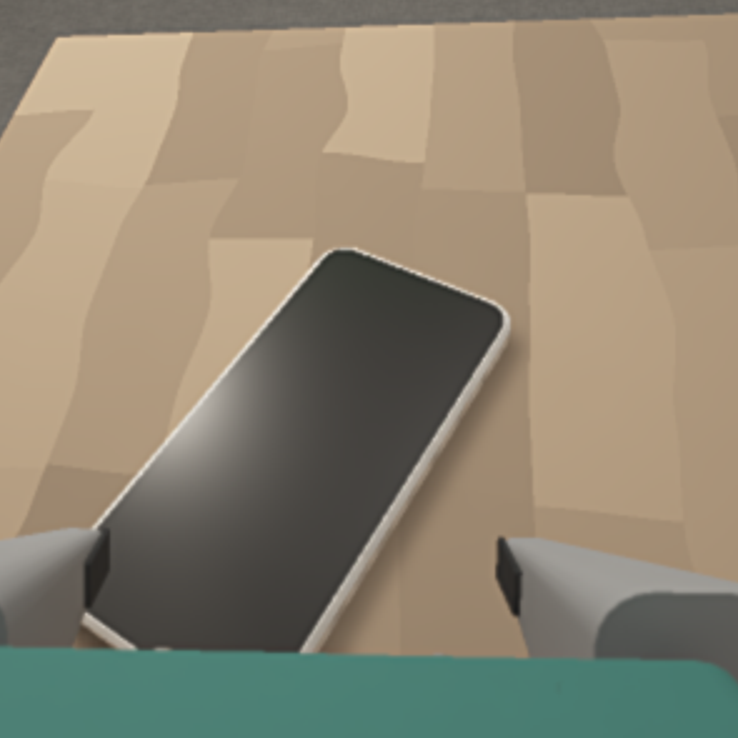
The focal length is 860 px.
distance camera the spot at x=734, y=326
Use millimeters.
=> 278 millimeters
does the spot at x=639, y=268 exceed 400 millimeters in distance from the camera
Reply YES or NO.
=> NO
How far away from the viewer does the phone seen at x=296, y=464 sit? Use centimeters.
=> 24.7 centimeters
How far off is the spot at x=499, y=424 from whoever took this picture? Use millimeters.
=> 261 millimeters
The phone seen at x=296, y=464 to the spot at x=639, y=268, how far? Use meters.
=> 0.135 meters
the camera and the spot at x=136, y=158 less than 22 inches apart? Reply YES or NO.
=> YES
